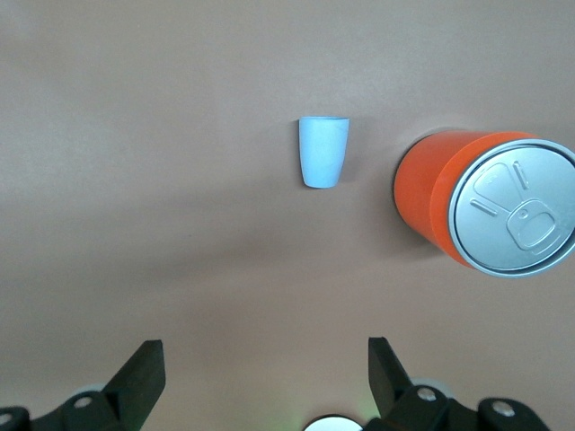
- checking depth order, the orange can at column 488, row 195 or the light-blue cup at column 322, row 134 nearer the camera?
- The orange can
